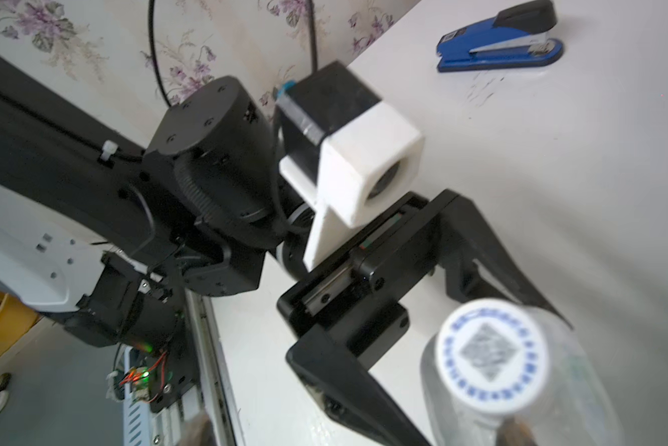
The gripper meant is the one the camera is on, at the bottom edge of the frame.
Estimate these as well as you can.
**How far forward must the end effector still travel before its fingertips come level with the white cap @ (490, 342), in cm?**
Around 0.9 centimeters forward.

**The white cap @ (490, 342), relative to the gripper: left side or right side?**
right

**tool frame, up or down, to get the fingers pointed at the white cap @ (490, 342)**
You'd move up.

